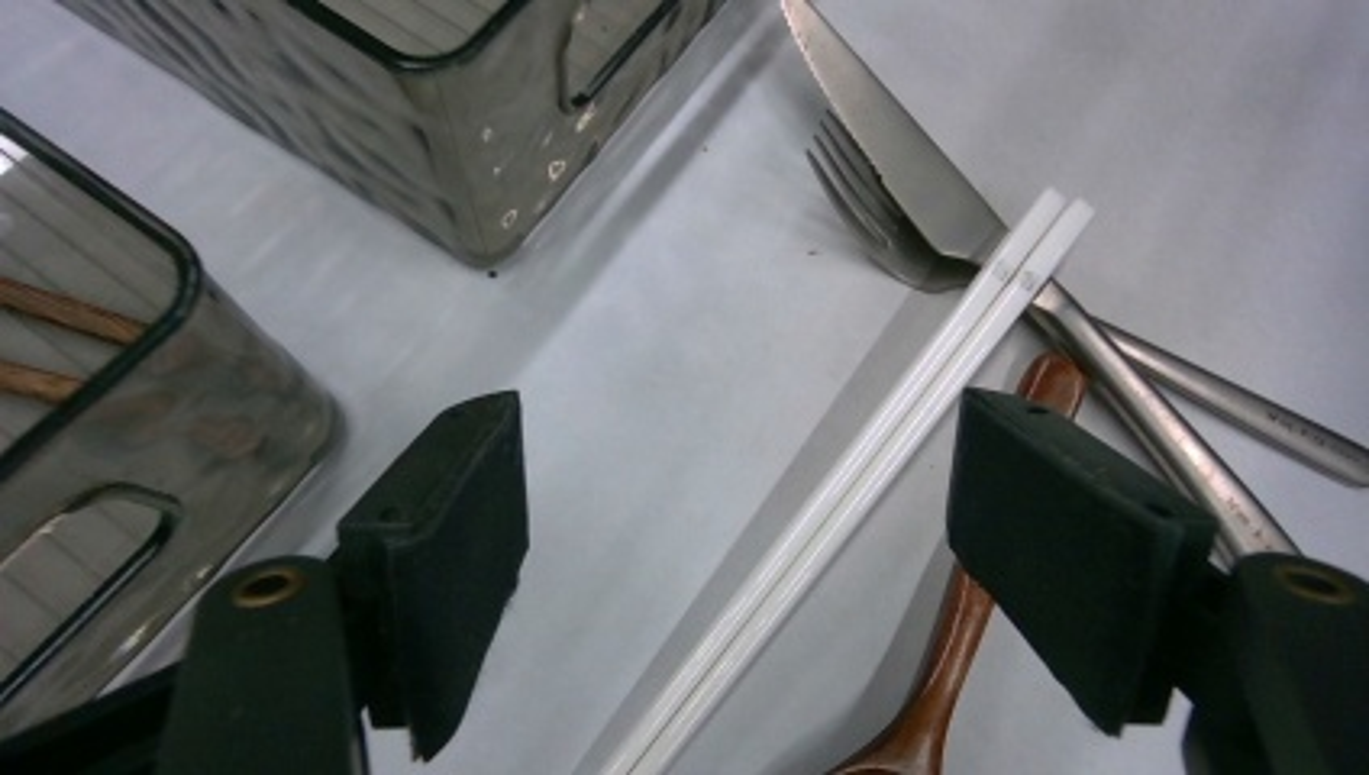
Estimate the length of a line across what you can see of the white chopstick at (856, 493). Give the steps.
Real span ~ 1.4 cm
Endpoints: (830, 474), (871, 505)
Apparent span = sqrt((871 - 830)**2 + (505 - 474)**2) = 51 px
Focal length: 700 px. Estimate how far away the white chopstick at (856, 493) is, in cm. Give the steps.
Distance from the camera = focal length * real span / apparent span = 700 * 1.4 / 51 = 19.2 cm
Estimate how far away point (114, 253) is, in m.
0.174
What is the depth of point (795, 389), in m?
0.188
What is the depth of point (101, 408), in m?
0.097
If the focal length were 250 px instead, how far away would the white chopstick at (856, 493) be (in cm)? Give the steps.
Distance from the camera = focal length * real span / apparent span = 250 * 1.4 / 51 = 6.9 cm
